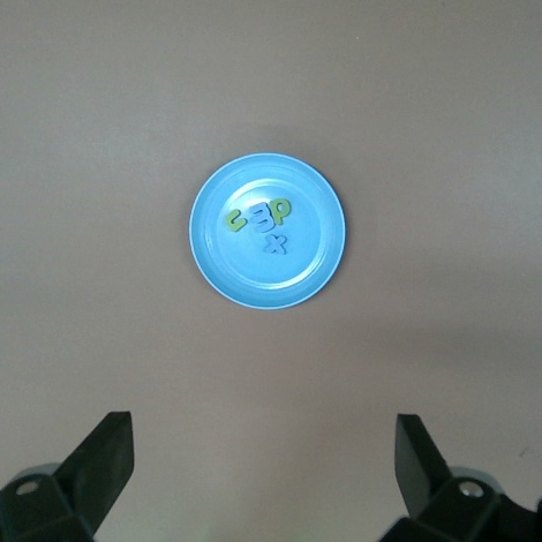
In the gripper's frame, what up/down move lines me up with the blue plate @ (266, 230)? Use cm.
up: 7.7 cm
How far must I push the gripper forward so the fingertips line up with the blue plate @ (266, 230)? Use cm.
42.9 cm
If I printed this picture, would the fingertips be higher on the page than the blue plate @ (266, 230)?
no
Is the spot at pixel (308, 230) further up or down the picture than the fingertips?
up
